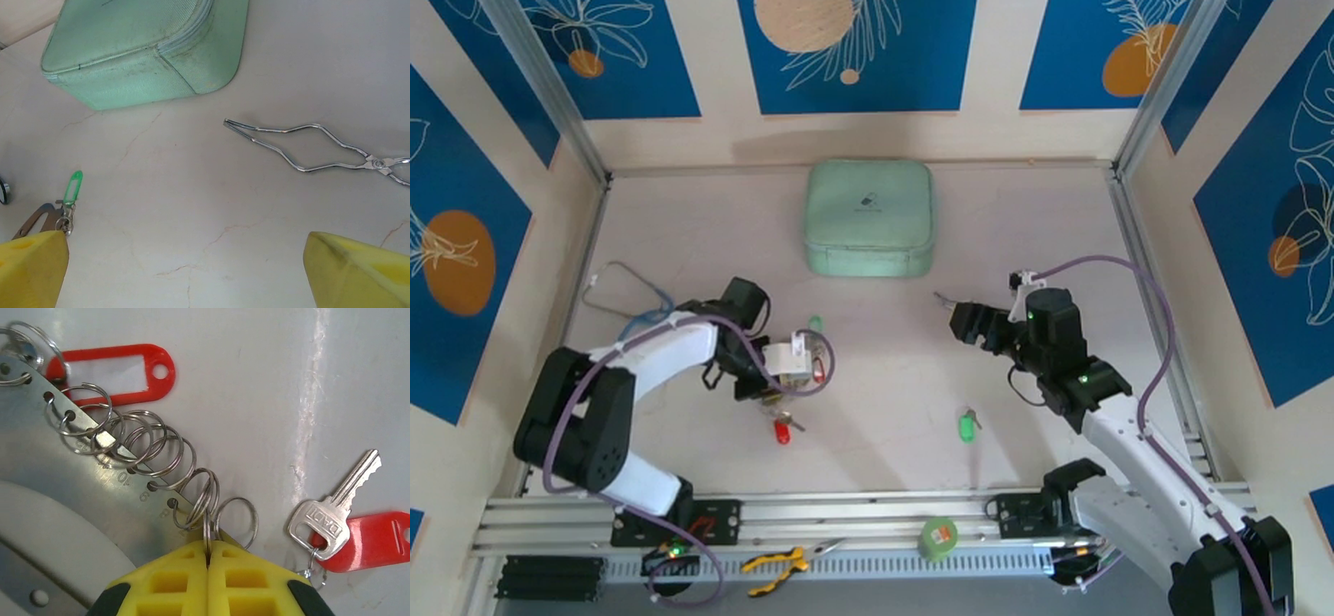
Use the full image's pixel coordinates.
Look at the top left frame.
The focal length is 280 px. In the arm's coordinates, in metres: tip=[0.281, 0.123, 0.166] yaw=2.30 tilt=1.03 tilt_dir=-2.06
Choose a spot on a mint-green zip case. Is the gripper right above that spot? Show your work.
Mint-green zip case: at (148, 36)
Spot straight below the gripper: (283, 269)
Error right in the image ≈ -0.078 m
Error up in the image ≈ 0.205 m
Image right, in the arm's axes = (cos(yaw), sin(yaw)) = (cos(2.30), sin(2.30)) = (-0.666, 0.746)
Image up, in the arm's axes = (-sin(yaw), cos(yaw)) = (-0.746, -0.666)
Move = error right * image right + error up * image up = -0.078 * (-0.666, 0.746) + 0.205 * (-0.746, -0.666) = (-0.101, -0.195) m
New position = tip + move = (0.281, 0.123) + (-0.101, -0.195) = (0.180, -0.072) m
Distance to move = sqrt((-0.101)^2 + (-0.195)^2) = 0.220 m
Lined up (within 0.02 m)? 0.220 >= 0.02, so no
